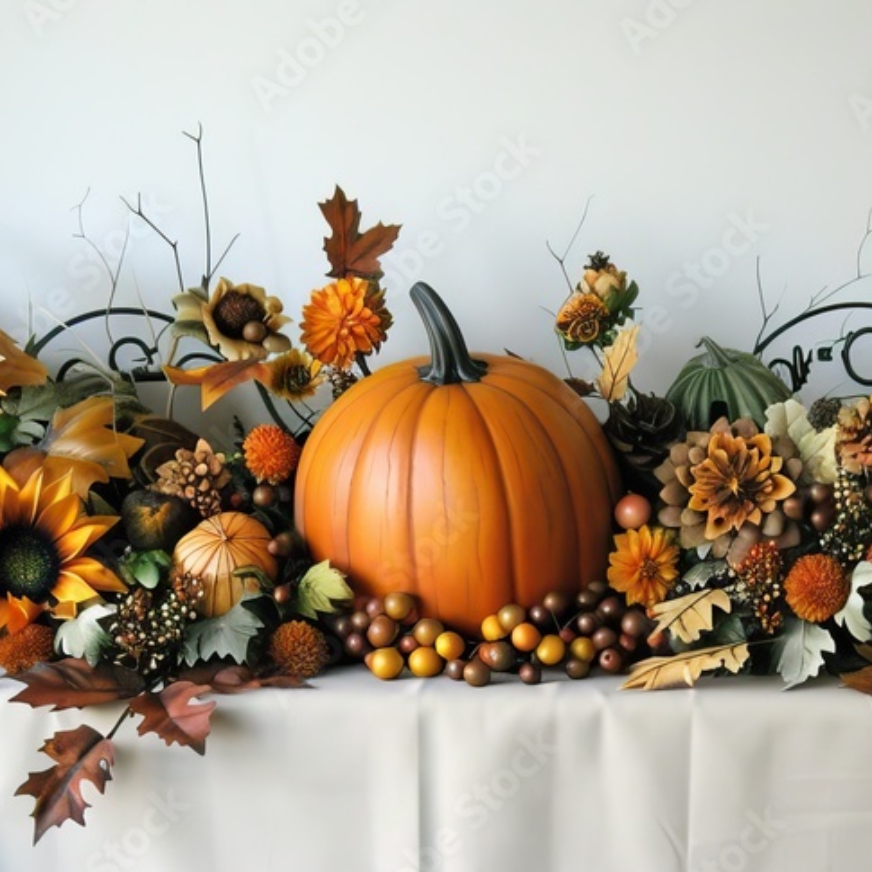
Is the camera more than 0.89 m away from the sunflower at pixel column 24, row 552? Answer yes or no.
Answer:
Yes.
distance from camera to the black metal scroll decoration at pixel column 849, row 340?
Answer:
1.40 m.
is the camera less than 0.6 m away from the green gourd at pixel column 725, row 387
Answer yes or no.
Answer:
No.
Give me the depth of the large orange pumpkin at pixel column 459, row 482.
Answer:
1.12 m.
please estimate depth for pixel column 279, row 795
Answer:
1.08 m.
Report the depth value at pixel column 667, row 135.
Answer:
1.40 m.
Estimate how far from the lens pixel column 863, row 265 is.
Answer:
1.43 m.
